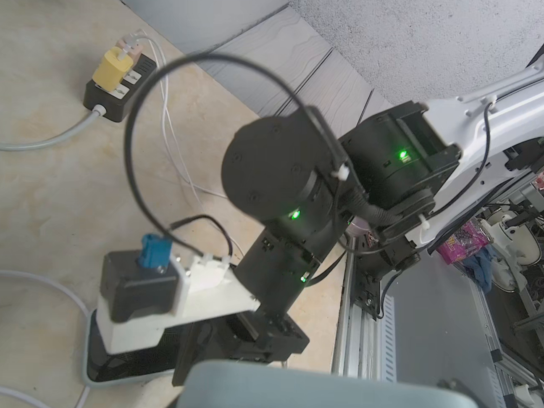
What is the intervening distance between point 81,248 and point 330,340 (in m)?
0.342

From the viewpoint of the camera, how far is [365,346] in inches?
17.58

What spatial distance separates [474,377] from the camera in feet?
1.803

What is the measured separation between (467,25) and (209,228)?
68.7cm

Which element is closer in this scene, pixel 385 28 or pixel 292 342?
pixel 292 342

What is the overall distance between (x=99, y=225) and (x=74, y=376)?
0.152 meters

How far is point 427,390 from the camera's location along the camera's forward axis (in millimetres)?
59

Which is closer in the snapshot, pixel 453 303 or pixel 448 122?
pixel 448 122

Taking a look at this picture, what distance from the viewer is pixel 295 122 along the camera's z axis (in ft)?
0.499

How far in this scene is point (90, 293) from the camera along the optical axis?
0.316m

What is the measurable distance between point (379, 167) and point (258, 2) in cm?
61.4

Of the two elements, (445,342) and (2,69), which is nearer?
(2,69)

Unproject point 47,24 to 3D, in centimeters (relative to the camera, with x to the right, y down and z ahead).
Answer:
(-33.4, -25.3, 51.0)

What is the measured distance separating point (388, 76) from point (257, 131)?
69.4 centimetres

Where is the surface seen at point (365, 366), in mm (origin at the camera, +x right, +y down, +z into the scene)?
(153, 246, 423)

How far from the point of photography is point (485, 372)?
0.582 meters

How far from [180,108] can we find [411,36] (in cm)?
54.0

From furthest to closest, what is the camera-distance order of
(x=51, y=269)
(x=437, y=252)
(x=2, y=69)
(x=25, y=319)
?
(x=437, y=252), (x=2, y=69), (x=51, y=269), (x=25, y=319)

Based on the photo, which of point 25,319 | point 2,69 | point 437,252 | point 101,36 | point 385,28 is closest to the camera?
point 25,319

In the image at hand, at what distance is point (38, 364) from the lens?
26.7 centimetres

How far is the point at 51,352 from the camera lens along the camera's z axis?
0.903 feet

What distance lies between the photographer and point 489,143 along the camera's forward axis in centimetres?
22.5

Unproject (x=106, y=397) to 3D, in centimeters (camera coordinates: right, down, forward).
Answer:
(-14.7, 16.5, 27.2)
